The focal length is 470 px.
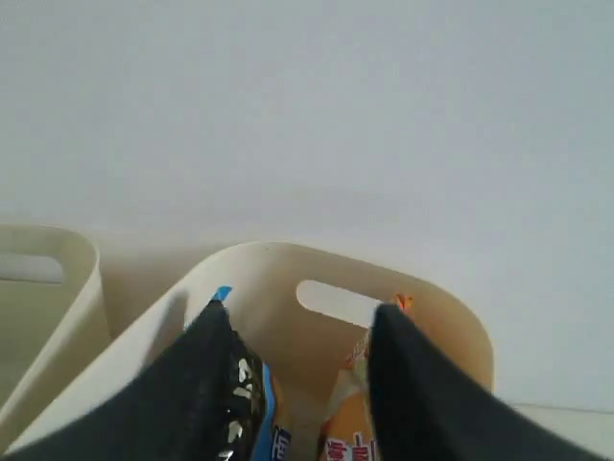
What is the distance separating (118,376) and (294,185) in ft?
0.473

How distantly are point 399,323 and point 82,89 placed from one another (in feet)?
0.823

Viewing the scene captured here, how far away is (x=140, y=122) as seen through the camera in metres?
0.287

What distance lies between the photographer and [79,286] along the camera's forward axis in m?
0.337

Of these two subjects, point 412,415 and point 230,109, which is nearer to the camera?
point 412,415

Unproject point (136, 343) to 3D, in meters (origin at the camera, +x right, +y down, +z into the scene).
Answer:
(-0.089, 0.070, 0.249)

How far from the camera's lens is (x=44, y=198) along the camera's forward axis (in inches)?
12.96

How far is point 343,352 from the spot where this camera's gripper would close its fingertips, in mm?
220

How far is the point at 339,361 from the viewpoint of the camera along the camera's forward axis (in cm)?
33.4

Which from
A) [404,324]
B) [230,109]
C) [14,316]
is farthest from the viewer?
[14,316]

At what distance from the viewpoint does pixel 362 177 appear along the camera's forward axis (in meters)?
0.289

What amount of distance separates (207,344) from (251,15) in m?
0.197

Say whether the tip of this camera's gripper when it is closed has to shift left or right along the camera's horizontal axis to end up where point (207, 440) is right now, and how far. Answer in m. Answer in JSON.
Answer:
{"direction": "left", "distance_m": 0.019}

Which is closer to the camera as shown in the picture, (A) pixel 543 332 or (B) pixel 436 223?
(B) pixel 436 223

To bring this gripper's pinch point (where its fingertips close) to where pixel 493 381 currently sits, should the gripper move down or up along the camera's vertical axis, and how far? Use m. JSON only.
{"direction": "down", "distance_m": 0.048}

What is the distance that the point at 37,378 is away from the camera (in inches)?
9.01

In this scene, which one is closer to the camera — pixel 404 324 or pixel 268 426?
pixel 404 324

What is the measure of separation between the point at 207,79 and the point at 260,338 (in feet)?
0.602

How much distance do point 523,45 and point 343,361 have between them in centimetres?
22.4

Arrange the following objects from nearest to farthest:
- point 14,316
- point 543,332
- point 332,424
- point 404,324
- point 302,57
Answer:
point 404,324 → point 332,424 → point 302,57 → point 543,332 → point 14,316

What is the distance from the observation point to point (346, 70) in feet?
0.832

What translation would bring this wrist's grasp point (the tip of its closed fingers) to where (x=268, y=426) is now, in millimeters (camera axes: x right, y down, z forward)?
(-19, 80, 126)

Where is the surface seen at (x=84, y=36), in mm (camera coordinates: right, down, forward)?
(-121, -96, 262)

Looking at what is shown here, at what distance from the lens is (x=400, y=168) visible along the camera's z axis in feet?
0.925

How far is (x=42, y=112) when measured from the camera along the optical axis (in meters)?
0.292

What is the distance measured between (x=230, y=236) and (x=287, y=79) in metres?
0.120

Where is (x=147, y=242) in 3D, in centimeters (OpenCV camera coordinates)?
(-11.3, 2.3, 34.0)
